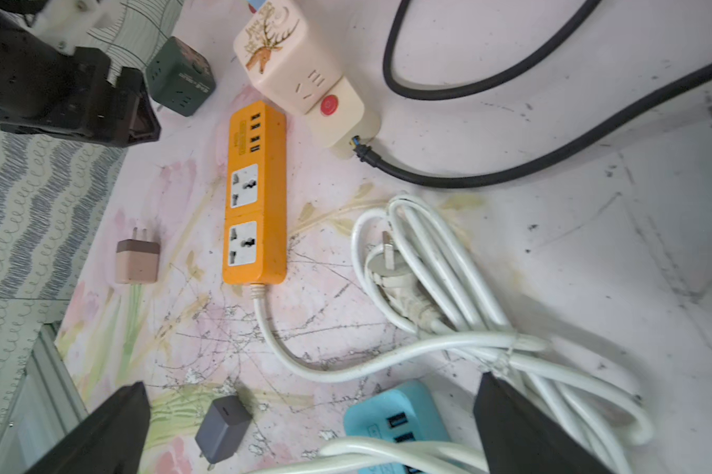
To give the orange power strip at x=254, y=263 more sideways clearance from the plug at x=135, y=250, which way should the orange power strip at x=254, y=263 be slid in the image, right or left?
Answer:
Right.
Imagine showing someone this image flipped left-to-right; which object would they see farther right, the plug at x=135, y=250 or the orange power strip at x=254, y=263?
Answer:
The plug.
